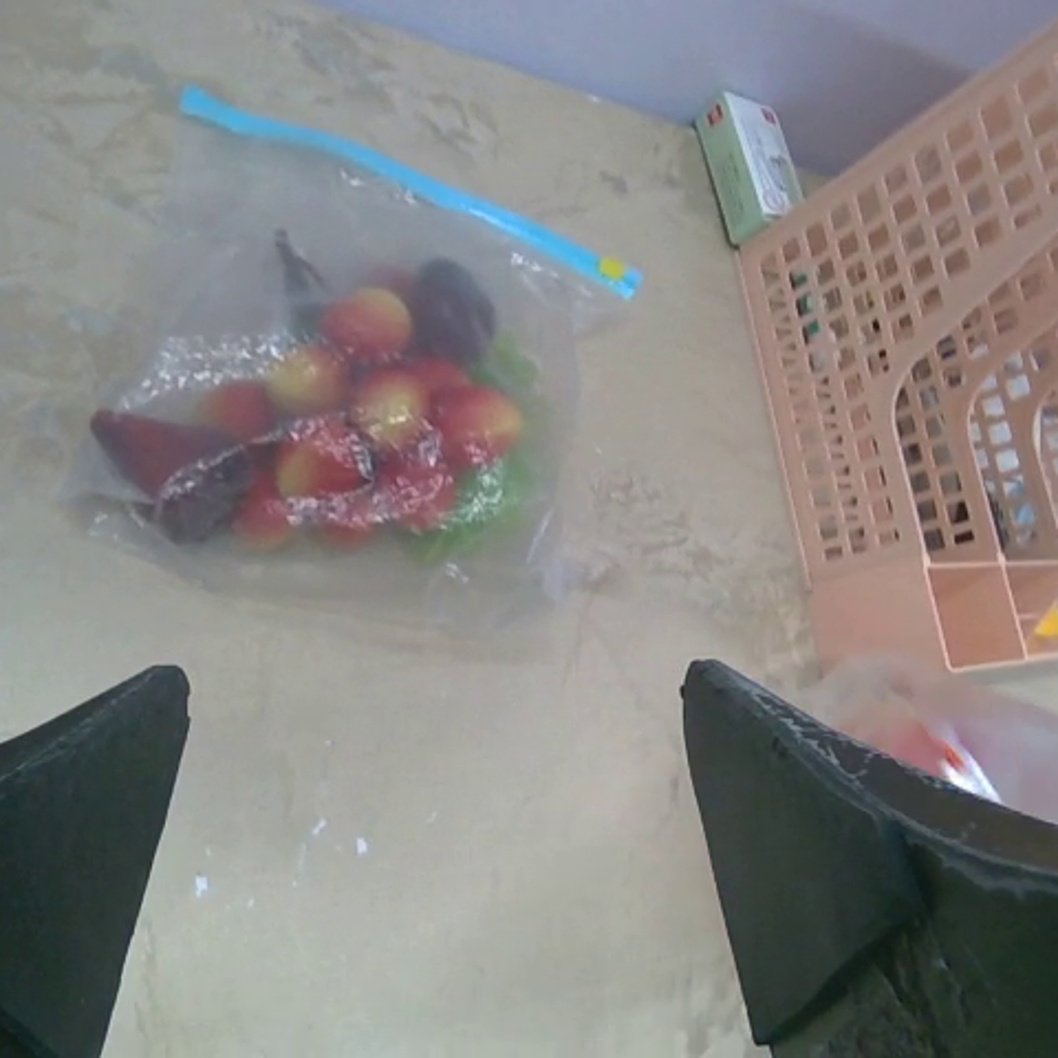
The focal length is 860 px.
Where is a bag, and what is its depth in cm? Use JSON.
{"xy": [340, 430], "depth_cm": 35.3}
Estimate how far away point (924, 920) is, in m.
0.071
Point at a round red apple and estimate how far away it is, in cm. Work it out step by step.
Location: (477, 419)
Endpoints: (470, 385), (490, 464)
Apparent size = √((490 − 470)² + (464 − 385)²) = 81 px
Real size ≈ 3.5 cm
Distance from the camera = focal length × real size / apparent size = 860 × 3.5 / 81 = 37.2 cm
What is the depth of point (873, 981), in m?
0.080
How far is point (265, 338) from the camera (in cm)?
37.3
